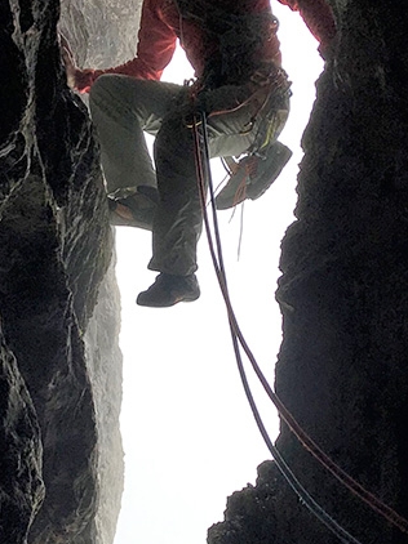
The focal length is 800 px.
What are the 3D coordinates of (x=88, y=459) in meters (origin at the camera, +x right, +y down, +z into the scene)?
(-0.80, 1.30, 5.46)

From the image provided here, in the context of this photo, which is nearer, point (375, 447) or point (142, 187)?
point (375, 447)

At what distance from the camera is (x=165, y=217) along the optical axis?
568 centimetres

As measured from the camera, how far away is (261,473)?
5.23m

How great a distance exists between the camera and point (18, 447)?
13.2 ft

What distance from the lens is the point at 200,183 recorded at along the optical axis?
5234 mm

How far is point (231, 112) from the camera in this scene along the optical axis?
18.6ft

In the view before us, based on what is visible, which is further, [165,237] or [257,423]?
[165,237]

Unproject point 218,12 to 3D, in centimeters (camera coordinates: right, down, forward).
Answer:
(10, -176, 577)

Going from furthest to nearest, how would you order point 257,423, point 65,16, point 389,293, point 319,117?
1. point 65,16
2. point 319,117
3. point 389,293
4. point 257,423

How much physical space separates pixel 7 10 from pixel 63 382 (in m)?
2.24

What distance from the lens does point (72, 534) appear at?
555 centimetres

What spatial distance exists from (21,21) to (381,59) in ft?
6.60

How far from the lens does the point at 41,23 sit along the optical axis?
4.37 meters

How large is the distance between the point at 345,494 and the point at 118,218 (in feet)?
9.15

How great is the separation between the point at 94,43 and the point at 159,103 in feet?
22.9

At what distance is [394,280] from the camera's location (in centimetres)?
457

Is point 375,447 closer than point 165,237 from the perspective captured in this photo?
Yes

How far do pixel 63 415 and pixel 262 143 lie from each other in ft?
8.16

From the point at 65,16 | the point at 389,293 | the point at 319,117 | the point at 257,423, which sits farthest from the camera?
the point at 65,16

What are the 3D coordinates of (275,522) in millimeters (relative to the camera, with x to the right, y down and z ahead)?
(440, 1538, 4783)

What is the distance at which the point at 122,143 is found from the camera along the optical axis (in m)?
6.05

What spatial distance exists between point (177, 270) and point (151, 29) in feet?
6.46
